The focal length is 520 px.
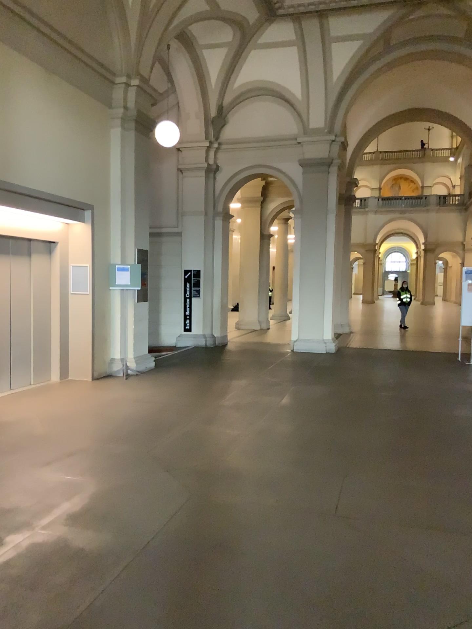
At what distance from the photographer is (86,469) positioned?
4.15 metres

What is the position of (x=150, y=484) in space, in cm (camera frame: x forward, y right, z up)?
(392, -64, -132)

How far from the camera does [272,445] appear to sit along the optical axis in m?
4.85

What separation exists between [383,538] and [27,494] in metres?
2.43

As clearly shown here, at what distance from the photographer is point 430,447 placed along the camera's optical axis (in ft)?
15.8

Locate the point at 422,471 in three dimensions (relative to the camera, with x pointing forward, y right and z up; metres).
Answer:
(4.27, 1.53, -1.34)

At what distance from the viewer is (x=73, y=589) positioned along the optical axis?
2.60 meters

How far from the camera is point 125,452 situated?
455cm

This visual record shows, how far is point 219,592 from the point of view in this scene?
103 inches

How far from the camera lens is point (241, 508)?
3.54 metres

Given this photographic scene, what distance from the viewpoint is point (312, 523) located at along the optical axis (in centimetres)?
335

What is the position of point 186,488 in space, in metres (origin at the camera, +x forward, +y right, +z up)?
(3.84, -0.35, -1.34)

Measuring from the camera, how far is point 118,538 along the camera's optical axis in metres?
3.12

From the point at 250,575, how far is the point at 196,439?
222 centimetres
